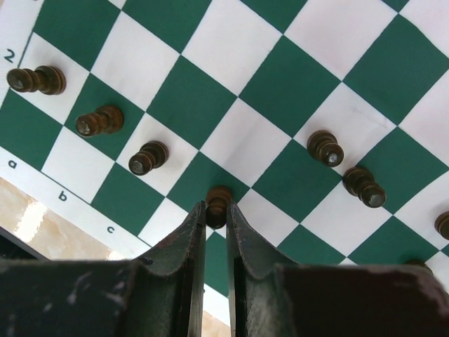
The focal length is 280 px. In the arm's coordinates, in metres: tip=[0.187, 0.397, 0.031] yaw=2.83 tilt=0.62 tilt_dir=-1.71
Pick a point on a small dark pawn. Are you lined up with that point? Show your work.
Small dark pawn: at (151, 156)
Going straight down, the gripper lands at: (217, 208)
Gap right in the picture ~ -0.033 m
Gap up in the picture ~ 0.028 m
Picture right, in the arm's axes = (cos(yaw), sin(yaw)) = (cos(2.83), sin(2.83)) = (-0.952, 0.307)
Picture up, in the arm's axes = (-sin(yaw), cos(yaw)) = (-0.307, -0.952)
Move = gap right * picture right + gap up * picture up = -0.033 * (-0.952, 0.307) + 0.028 * (-0.307, -0.952) = (0.023, -0.037) m
New position = tip + move = (0.187, 0.397) + (0.023, -0.037) = (0.210, 0.360) m
Length of the move = sqrt(0.023**2 + (-0.037)**2) = 0.044 m
Lined up (within 0.02 m)? 0.044 >= 0.02, so no
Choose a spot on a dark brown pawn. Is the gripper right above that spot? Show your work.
Dark brown pawn: at (47, 80)
Going straight down, the gripper lands at: (217, 208)
Gap right in the picture ~ -0.092 m
Gap up in the picture ~ 0.066 m
Picture right, in the arm's axes = (cos(yaw), sin(yaw)) = (cos(2.83), sin(2.83)) = (-0.952, 0.307)
Picture up, in the arm's axes = (-sin(yaw), cos(yaw)) = (-0.307, -0.952)
Move = gap right * picture right + gap up * picture up = -0.092 * (-0.952, 0.307) + 0.066 * (-0.307, -0.952) = (0.067, -0.091) m
New position = tip + move = (0.187, 0.397) + (0.067, -0.091) = (0.254, 0.306) m
Length of the move = sqrt(0.067**2 + (-0.091)**2) = 0.113 m
Lined up (within 0.02 m)? 0.113 >= 0.02, so no
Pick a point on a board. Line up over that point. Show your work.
Board: at (228, 81)
Going straight down, the gripper lands at: (217, 208)
Gap right in the picture ~ 0.004 m
Gap up in the picture ~ 0.066 m
Picture right, in the arm's axes = (cos(yaw), sin(yaw)) = (cos(2.83), sin(2.83)) = (-0.952, 0.307)
Picture up, in the arm's axes = (-sin(yaw), cos(yaw)) = (-0.307, -0.952)
Move = gap right * picture right + gap up * picture up = 0.004 * (-0.952, 0.307) + 0.066 * (-0.307, -0.952) = (-0.024, -0.062) m
New position = tip + move = (0.187, 0.397) + (-0.024, -0.062) = (0.163, 0.335) m
Length of the move = sqrt((-0.024)**2 + (-0.062)**2) = 0.066 m
Lined up before moving (within 0.02 m)? 0.066 >= 0.02, so no
